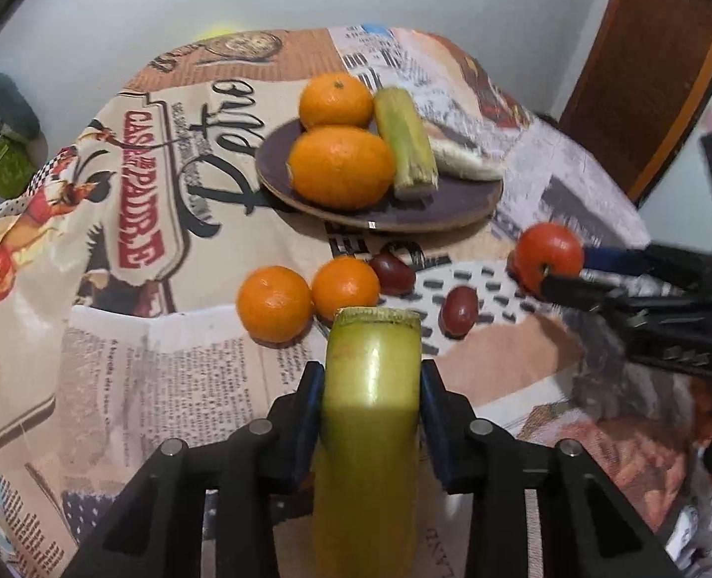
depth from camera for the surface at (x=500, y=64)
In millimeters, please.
1231
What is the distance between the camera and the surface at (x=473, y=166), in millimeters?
206
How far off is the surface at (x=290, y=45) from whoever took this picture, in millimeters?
379
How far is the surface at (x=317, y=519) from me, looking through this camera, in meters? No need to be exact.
0.09
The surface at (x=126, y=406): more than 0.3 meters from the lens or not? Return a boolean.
false
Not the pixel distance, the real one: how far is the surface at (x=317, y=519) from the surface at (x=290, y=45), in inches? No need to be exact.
23
